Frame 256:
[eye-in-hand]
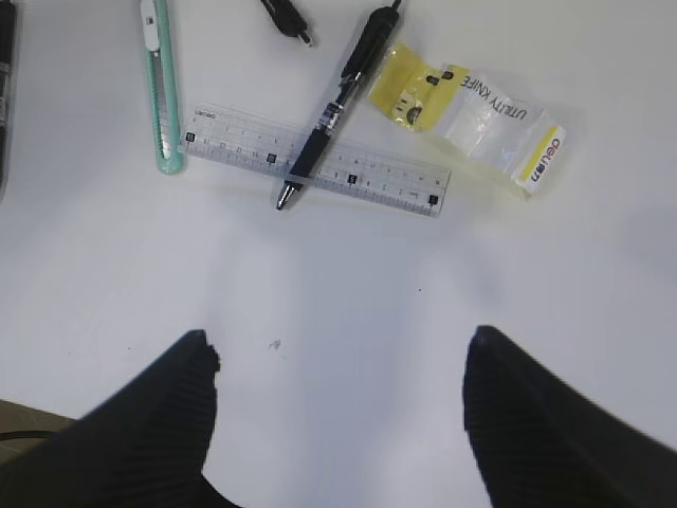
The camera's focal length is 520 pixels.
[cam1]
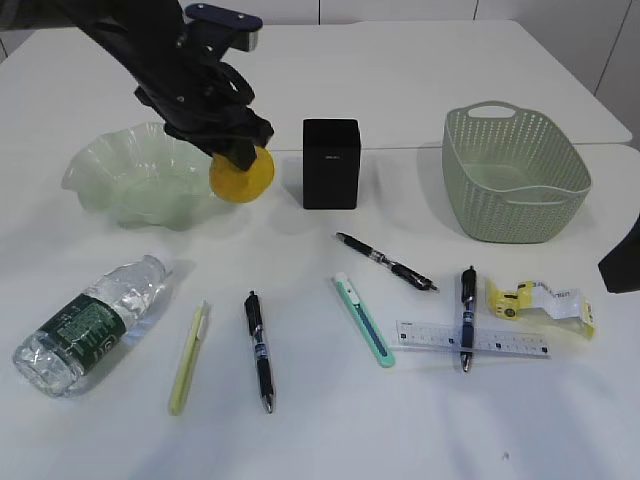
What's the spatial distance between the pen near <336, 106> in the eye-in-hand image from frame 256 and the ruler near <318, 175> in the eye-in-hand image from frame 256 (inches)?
Roughly 1.7 in

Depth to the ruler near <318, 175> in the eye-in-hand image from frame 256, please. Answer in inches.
Roughly 12.4 in

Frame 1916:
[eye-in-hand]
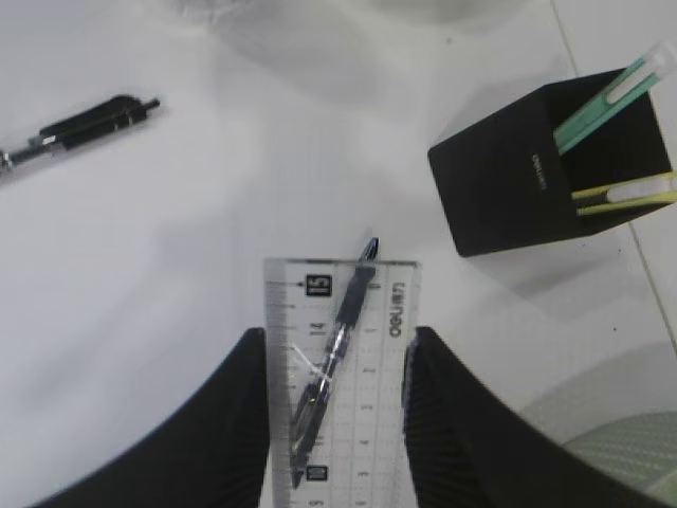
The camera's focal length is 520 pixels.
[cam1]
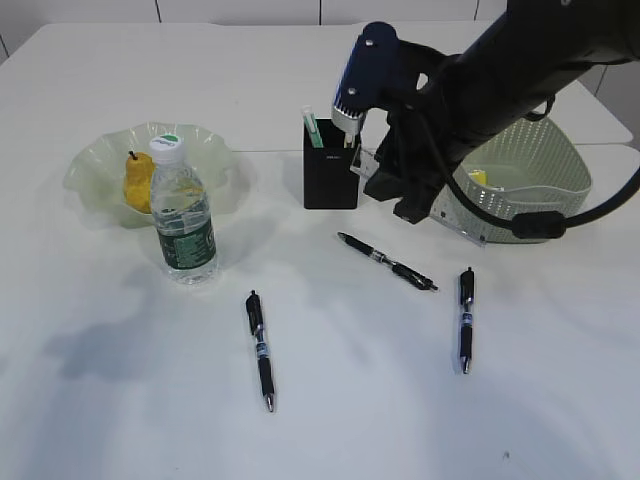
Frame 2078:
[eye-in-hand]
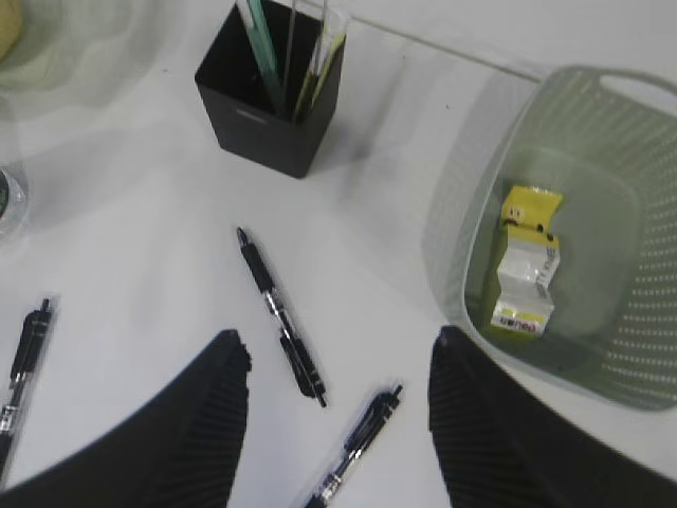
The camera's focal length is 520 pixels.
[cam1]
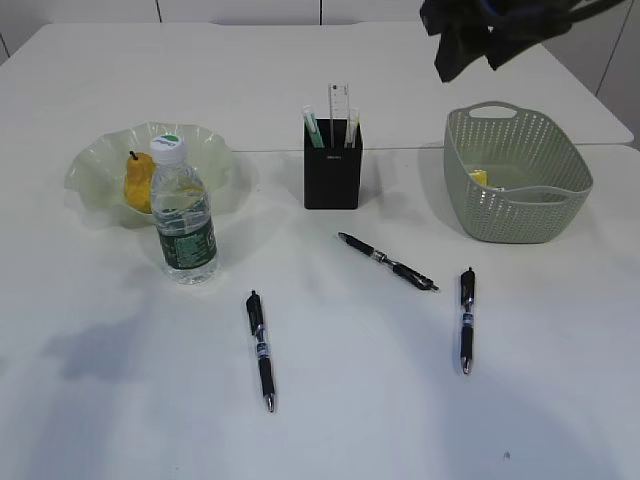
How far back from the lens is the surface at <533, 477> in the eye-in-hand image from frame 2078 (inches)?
Roughly 2.5 in

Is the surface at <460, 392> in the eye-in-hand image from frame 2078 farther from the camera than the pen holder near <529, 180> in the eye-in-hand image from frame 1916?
No

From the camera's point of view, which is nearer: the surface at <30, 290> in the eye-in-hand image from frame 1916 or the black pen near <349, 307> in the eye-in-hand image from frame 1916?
The black pen near <349, 307> in the eye-in-hand image from frame 1916

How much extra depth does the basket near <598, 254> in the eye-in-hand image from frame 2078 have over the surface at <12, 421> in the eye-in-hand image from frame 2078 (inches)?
Roughly 2.1 in

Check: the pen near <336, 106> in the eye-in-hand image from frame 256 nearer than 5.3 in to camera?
No

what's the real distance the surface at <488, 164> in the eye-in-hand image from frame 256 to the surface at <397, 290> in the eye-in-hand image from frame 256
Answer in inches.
Roughly 3.5 in

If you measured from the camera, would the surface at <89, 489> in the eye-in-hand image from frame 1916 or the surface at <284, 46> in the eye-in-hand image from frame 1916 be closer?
The surface at <89, 489> in the eye-in-hand image from frame 1916

